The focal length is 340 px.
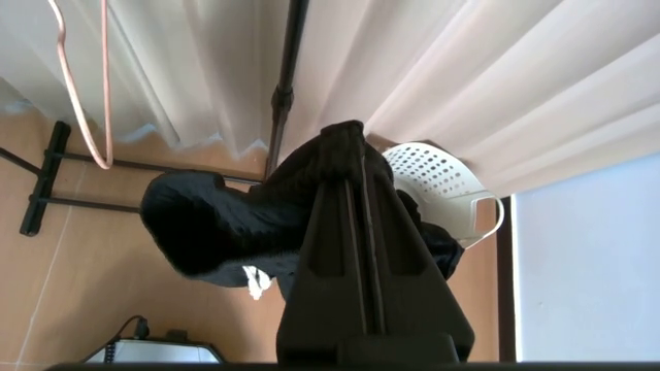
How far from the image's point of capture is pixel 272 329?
3.905 ft

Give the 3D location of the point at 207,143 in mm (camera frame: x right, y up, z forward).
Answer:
(-466, 163, 1317)

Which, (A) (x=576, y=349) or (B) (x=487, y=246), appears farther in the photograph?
(B) (x=487, y=246)

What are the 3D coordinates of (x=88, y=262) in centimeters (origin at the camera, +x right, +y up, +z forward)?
(-80.4, -25.9, 112.4)

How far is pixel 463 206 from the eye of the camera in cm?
119.1

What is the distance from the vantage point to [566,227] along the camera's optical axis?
1.153 metres

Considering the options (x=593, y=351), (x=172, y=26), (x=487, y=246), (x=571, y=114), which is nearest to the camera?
(x=172, y=26)

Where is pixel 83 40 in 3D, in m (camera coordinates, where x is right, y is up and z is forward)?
(-0.544, 0.323, 0.745)

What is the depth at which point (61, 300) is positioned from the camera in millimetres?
1078

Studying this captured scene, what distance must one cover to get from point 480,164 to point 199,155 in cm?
103.9

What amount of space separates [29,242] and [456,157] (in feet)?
4.803

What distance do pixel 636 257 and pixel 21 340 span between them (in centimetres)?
182.7

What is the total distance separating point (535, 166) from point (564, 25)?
67.0 cm

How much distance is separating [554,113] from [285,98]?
69.7cm

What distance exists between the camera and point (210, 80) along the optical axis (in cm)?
82.0

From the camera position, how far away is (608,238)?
1010 mm

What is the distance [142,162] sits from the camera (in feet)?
4.105

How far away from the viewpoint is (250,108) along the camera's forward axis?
103.3cm

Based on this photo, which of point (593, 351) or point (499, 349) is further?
point (499, 349)

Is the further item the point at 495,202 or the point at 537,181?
the point at 495,202

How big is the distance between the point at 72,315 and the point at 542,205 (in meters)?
1.690

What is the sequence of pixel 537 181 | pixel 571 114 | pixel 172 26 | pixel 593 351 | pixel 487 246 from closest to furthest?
1. pixel 172 26
2. pixel 571 114
3. pixel 593 351
4. pixel 537 181
5. pixel 487 246

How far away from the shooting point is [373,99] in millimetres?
848
